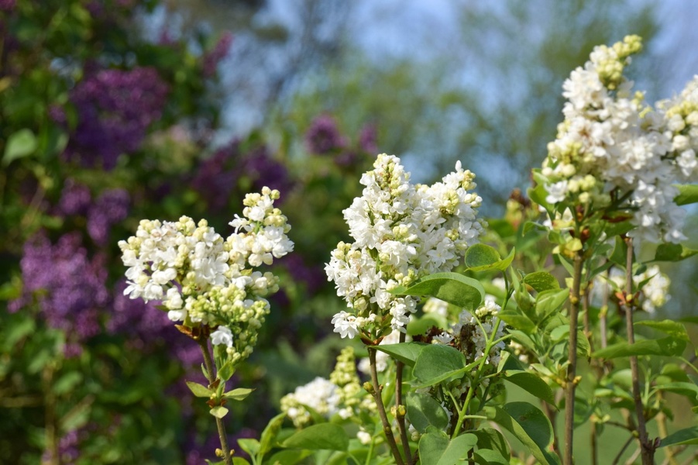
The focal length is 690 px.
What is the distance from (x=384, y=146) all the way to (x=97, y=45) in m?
7.00

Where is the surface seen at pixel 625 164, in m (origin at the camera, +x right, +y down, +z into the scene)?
(0.18, -0.04, 0.44)

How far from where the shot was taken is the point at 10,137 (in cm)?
192

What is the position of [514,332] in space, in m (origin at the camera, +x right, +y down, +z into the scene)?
(0.13, 0.08, 0.54)

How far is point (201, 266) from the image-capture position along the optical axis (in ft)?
1.77

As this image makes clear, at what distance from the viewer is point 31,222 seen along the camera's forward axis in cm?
197

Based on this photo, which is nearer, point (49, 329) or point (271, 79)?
point (49, 329)

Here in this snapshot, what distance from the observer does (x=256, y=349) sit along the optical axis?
230cm

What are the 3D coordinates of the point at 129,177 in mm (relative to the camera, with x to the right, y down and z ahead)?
(-709, -179, 2246)

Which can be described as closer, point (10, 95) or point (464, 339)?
point (464, 339)

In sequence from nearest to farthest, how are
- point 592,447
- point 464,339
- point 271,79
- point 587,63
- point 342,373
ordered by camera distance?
1. point 587,63
2. point 464,339
3. point 342,373
4. point 592,447
5. point 271,79

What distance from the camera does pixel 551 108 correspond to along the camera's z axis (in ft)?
32.1

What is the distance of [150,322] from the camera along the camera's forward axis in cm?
177

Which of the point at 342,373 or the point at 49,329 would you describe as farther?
the point at 49,329

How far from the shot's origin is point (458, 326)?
1.99 feet

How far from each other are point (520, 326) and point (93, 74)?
5.79ft

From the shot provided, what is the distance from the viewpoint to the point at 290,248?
568 millimetres

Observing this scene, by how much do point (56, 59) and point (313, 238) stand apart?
1206mm

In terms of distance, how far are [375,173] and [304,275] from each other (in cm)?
177

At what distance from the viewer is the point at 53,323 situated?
1.76 meters

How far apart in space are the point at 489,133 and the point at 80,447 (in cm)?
843

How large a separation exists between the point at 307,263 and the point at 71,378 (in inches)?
34.6

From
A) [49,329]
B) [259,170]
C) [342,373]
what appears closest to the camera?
[342,373]
